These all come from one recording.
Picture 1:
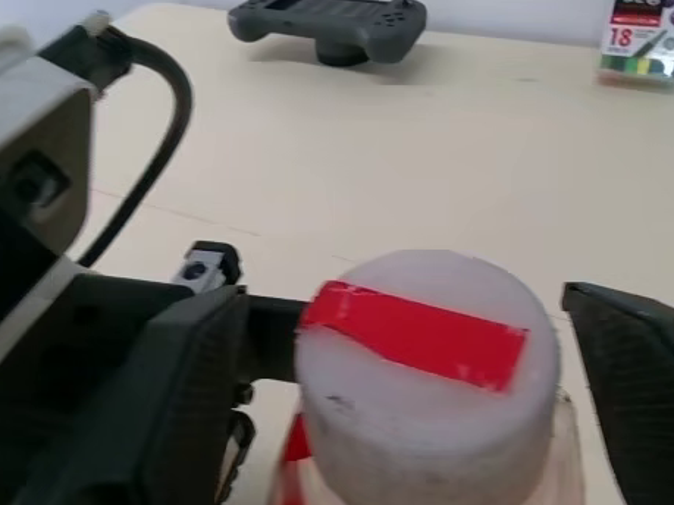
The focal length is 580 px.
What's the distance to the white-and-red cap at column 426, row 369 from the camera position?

9.0 cm

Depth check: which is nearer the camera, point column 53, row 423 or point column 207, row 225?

point column 53, row 423

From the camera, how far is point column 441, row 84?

56.2 cm

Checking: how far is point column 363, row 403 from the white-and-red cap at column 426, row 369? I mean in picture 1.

1.1 cm

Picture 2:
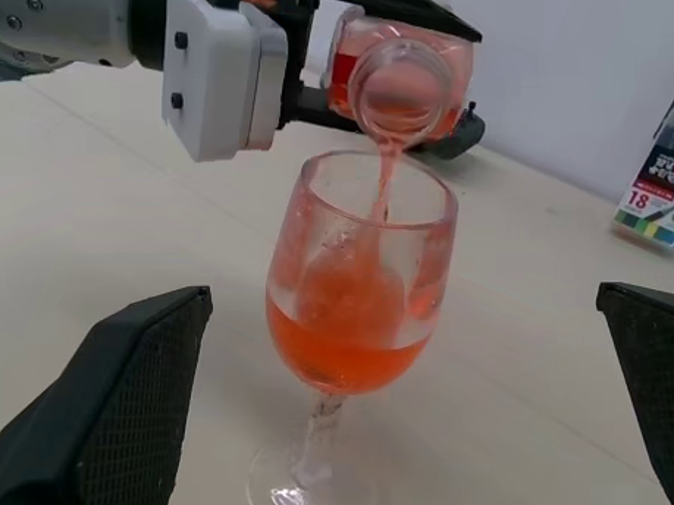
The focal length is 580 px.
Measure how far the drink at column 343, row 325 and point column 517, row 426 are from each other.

18.9 cm

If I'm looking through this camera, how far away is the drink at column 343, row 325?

21.8 cm

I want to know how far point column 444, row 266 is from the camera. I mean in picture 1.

10.4 cm

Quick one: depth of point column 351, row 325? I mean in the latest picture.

21.8 cm

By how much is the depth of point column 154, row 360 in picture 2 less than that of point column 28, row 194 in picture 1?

2.3 cm

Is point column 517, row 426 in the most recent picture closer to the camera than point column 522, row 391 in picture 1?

no

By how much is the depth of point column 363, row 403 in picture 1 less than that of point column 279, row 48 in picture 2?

11.0 cm

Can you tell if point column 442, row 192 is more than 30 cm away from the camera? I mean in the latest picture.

no

